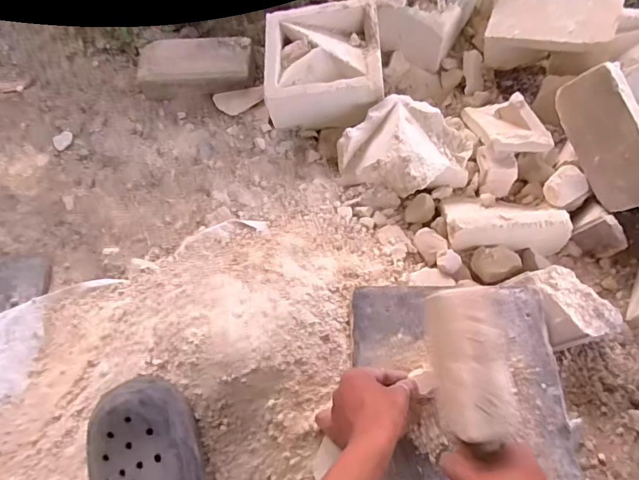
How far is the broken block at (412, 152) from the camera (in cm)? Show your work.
Edges: (336, 145), (473, 145)
Real size: about 22.4 cm
Apparent size = 473 - 336 = 137 px
Focal length: about 470 px
Depth = focal length * real size / apparent size = 470 * 22.4 / 137 = 76.8 cm
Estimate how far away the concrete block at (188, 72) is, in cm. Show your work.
Edges: (136, 70), (253, 66)
Real size: about 22.4 cm
Apparent size = sqrt((253 - 136)^2 + (70 - 66)^2) = 117 px
Depth = focal length * real size / apparent size = 470 * 22.4 / 117 = 90.0 cm
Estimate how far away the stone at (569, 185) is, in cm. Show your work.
Edges: (583, 173), (551, 205)
Real size: about 7.0 cm
Apparent size = sqrt((583 - 551)^2 + (205 - 173)^2) = 45 px
Depth = focal length * real size / apparent size = 470 * 7.0 / 45 = 73.1 cm
